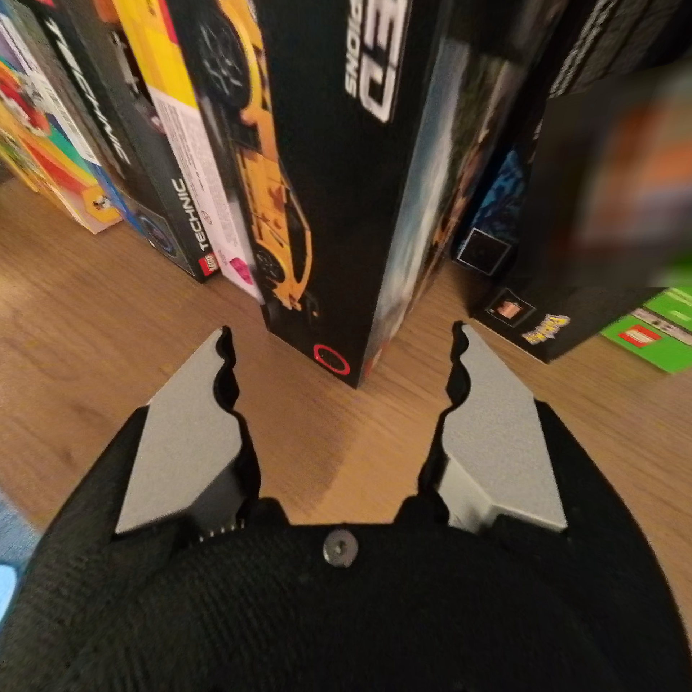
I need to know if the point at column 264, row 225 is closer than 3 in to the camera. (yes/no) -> No
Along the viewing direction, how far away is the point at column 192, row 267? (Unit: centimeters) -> 24.1 cm
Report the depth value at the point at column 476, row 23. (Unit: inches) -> 2.7 in
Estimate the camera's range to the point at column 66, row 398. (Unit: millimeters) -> 202 mm
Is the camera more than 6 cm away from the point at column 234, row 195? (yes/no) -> Yes
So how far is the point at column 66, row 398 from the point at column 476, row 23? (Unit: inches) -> 11.2 in
